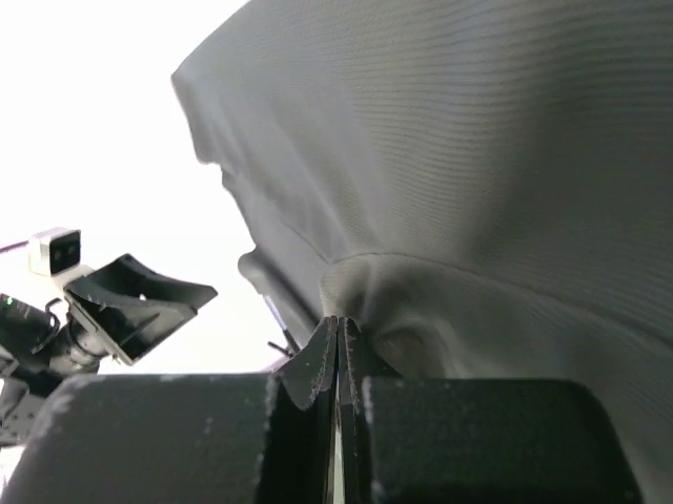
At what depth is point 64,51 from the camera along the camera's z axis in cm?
56.3

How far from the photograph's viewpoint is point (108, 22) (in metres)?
0.572

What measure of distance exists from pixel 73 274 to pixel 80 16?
15.36 inches

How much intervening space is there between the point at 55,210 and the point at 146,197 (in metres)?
0.141

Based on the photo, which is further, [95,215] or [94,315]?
[95,215]

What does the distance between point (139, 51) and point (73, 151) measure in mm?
190

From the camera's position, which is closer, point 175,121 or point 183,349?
point 175,121

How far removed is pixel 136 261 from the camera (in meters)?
0.454

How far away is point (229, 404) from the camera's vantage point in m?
0.035

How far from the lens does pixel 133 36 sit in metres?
0.591

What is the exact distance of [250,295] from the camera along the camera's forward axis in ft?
2.930

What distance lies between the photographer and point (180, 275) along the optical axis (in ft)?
2.613

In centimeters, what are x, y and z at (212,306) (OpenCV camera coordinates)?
(-28.2, 11.2, 86.2)

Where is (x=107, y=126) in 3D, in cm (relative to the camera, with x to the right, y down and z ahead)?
(-37.7, -20.6, 62.8)

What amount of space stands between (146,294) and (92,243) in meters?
0.364

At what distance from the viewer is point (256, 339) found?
954 mm

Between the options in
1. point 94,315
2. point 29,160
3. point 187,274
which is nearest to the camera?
point 94,315
